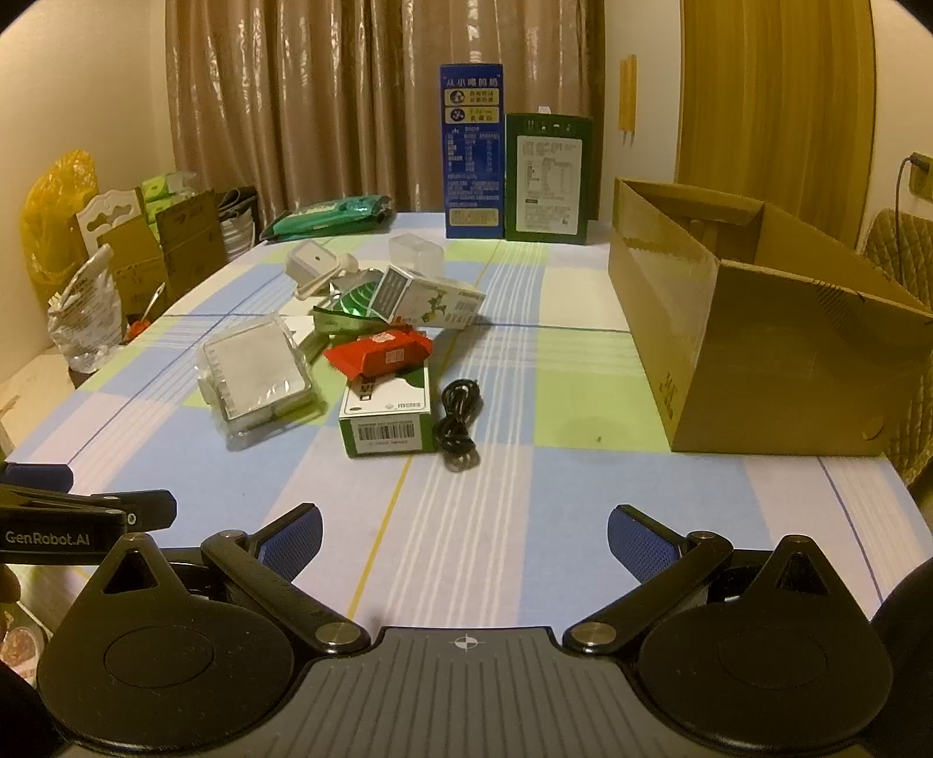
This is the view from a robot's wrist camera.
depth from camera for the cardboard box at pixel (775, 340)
20.6 centimeters
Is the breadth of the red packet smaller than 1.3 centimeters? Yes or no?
No
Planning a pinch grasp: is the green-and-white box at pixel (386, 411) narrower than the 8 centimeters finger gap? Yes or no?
Yes
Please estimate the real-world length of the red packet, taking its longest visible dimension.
6.7 centimeters
